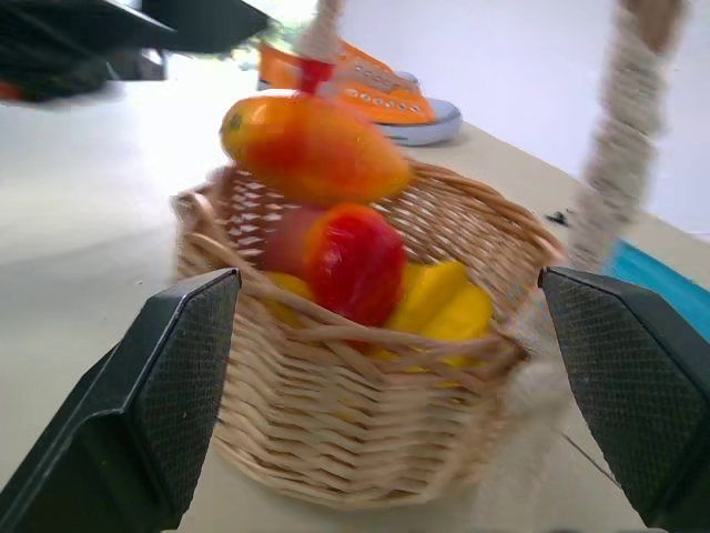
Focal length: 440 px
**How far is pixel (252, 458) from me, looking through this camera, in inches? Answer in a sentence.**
Along the camera's viewing axis, pixel (252, 458) is 6.9 in out.

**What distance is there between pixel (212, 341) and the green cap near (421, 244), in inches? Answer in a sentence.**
I can't spot any green cap.

